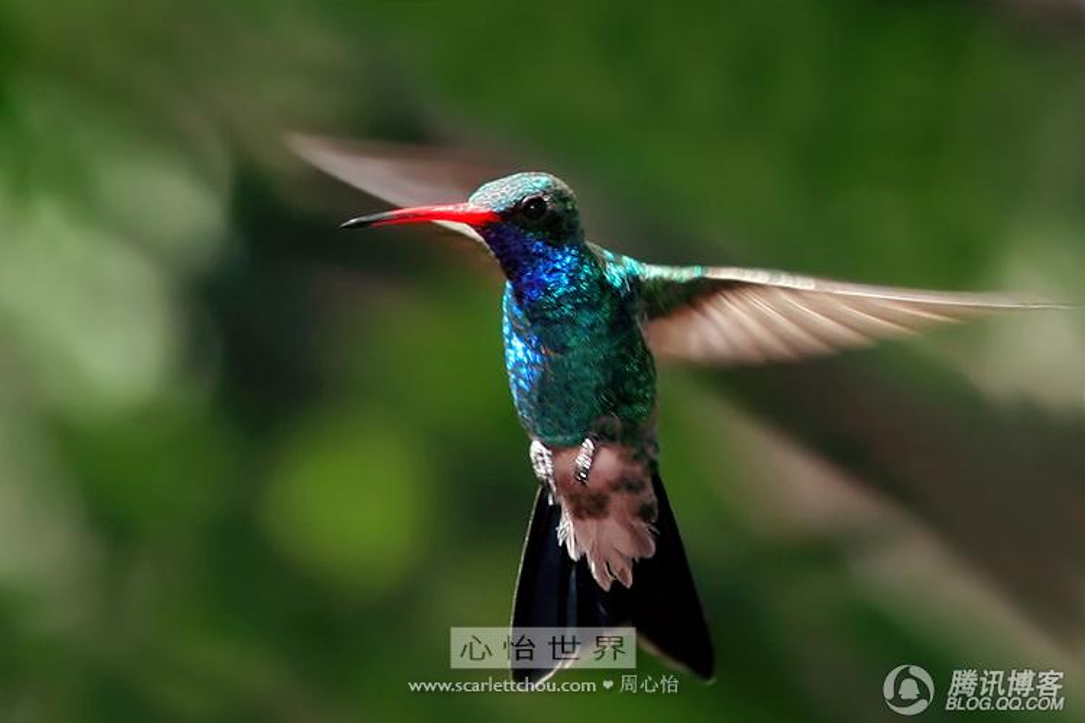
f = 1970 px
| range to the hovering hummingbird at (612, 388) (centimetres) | 27 |
